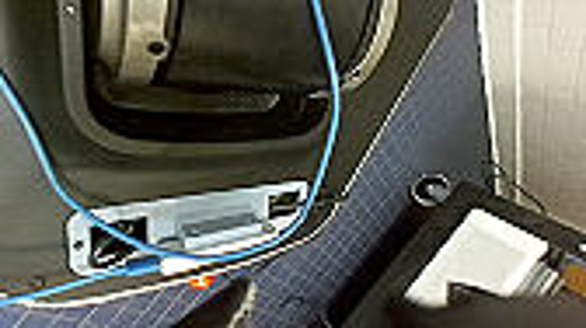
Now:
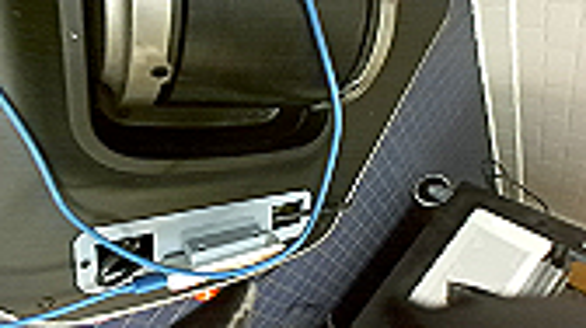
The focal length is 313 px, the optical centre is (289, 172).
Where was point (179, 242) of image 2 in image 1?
[174, 227]
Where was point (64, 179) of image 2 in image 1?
[58, 158]
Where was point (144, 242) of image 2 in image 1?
[138, 226]
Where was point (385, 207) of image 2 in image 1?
[382, 204]
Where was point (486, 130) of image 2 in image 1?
[486, 132]
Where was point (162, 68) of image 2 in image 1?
[158, 43]
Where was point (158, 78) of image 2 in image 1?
[155, 54]
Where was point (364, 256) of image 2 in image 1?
[360, 253]
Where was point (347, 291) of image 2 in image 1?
[342, 287]
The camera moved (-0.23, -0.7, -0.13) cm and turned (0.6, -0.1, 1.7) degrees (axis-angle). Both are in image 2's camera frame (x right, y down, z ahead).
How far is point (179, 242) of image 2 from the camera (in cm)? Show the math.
In image 1: (174, 227)
Lens distortion: small
Without the rotation = (174, 227) rotated by (-0.6, 0.1, -1.7) degrees = (176, 234)
Disparity in y = 234 − 242 = -8 px, too small to triangulate
Depth by eye ≈ 26.1 cm
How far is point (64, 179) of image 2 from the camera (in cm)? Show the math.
In image 1: (58, 158)
Lens distortion: small
Without the rotation = (58, 158) rotated by (-0.6, 0.1, -1.7) degrees = (59, 168)
Disparity in y = 168 − 179 = -11 px
Pixels from centre = 168 − 172 = -4 px
Depth = (focal length × move down − pixels from centre × move ahead) / disparity = (313 × (-0.7) − (-4) × (-0.13)) / (-11) = (-219.1 − 0.52) / (-11) = -219.62 / (-11) = 20.0 cm
